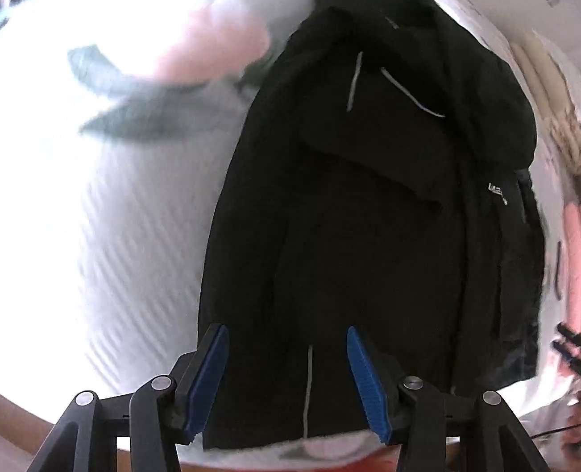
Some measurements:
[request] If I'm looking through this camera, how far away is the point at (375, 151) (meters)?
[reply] It's 0.213 m away.
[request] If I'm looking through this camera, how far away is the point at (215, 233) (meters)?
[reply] It's 0.155 m away.
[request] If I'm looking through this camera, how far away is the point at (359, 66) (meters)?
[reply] It's 0.229 m away.
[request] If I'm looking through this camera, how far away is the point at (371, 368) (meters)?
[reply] It's 0.079 m away.
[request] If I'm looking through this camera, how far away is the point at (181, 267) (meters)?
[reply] It's 0.162 m away.
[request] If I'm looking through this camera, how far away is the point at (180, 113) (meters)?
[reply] It's 0.179 m away.
